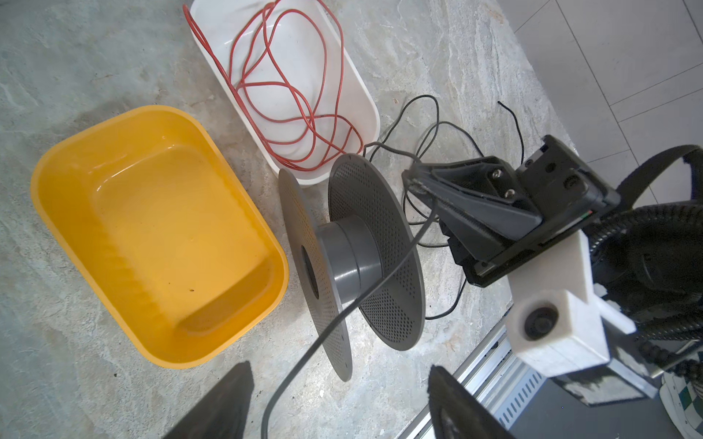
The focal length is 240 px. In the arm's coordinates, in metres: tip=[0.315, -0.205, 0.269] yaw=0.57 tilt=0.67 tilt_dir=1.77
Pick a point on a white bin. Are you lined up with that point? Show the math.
White bin: at (365, 99)
Where the gripper would land if lowered straight down: (285, 301)
Error right in the picture ≈ 0.093 m
Error up in the picture ≈ 0.254 m
Picture right, in the arm's axes = (cos(yaw), sin(yaw)) = (cos(0.57), sin(0.57)) = (0.842, 0.540)
Picture up, in the arm's axes = (-sin(yaw), cos(yaw)) = (-0.540, 0.842)
Move = error right × picture right + error up × picture up = 0.093 × (0.842, 0.540) + 0.254 × (-0.540, 0.842) = (-0.059, 0.264) m
Goal = tip + move = (0.315, -0.205) + (-0.059, 0.264) = (0.256, 0.059) m
Distance to move = √((-0.059)² + 0.264²) = 0.271 m
Lined up (within 0.02 m)? 0.271 ≥ 0.02, so no
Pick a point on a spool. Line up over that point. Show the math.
Spool: at (350, 258)
Where the gripper would land if lowered straight down: (285, 301)
Error right in the picture ≈ 0.046 m
Error up in the picture ≈ 0.048 m
Picture right, in the arm's axes = (cos(yaw), sin(yaw)) = (cos(0.57), sin(0.57)) = (0.842, 0.540)
Picture up, in the arm's axes = (-sin(yaw), cos(yaw)) = (-0.540, 0.842)
Move = error right × picture right + error up × picture up = 0.046 × (0.842, 0.540) + 0.048 × (-0.540, 0.842) = (0.013, 0.065) m
Goal = tip + move = (0.315, -0.205) + (0.013, 0.065) = (0.328, -0.140) m
Distance to move = √(0.013² + 0.065²) = 0.066 m
Lined up to begin with (within 0.02 m)? 0.066 ≥ 0.02, so no
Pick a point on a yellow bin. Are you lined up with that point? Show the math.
Yellow bin: at (49, 198)
Where the gripper would land if lowered straight down: (285, 301)
Error right in the picture ≈ -0.228 m
Error up in the picture ≈ 0.104 m
Picture right, in the arm's axes = (cos(yaw), sin(yaw)) = (cos(0.57), sin(0.57)) = (0.842, 0.540)
Picture up, in the arm's axes = (-sin(yaw), cos(yaw)) = (-0.540, 0.842)
Move = error right × picture right + error up × picture up = -0.228 × (0.842, 0.540) + 0.104 × (-0.540, 0.842) = (-0.248, -0.036) m
Goal = tip + move = (0.315, -0.205) + (-0.248, -0.036) = (0.067, -0.241) m
Distance to move = √((-0.248)² + (-0.036)²) = 0.251 m
Lined up (within 0.02 m)? 0.251 ≥ 0.02, so no
